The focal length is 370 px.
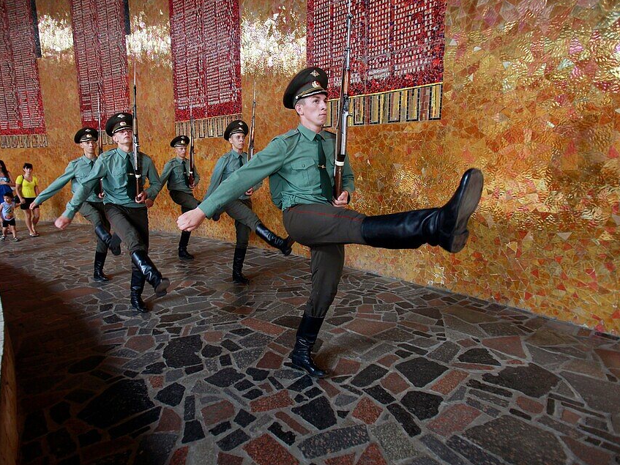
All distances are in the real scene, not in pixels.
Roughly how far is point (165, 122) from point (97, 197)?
3.95m

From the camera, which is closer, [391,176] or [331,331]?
[331,331]

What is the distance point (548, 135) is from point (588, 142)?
1.19ft

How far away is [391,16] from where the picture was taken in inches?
195

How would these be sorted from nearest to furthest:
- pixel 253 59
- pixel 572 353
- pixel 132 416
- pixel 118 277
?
pixel 132 416 → pixel 572 353 → pixel 118 277 → pixel 253 59

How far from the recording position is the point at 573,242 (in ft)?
12.6

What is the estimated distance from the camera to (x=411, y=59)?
4.84m

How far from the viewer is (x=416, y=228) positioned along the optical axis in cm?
219

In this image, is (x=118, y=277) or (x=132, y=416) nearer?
(x=132, y=416)

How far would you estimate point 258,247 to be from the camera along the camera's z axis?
301 inches

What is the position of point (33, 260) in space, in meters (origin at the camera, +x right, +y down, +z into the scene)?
(-5.11, 0.51, 6.77)

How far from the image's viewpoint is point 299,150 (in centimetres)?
283

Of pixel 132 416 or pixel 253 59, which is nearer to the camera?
pixel 132 416

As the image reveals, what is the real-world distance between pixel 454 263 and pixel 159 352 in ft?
11.9

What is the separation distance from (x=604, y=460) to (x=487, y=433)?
0.60m

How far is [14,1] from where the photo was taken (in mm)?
10521

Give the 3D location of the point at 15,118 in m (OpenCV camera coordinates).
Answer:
(-9.09, -3.50, 11.18)

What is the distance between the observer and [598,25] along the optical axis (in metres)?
3.45

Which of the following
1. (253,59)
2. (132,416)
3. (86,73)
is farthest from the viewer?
(86,73)

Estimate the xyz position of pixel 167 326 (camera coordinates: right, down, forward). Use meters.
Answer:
(-1.49, 0.99, 3.88)

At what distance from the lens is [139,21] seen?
351 inches

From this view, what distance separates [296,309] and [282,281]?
110 centimetres

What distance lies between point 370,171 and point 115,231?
3.60 meters
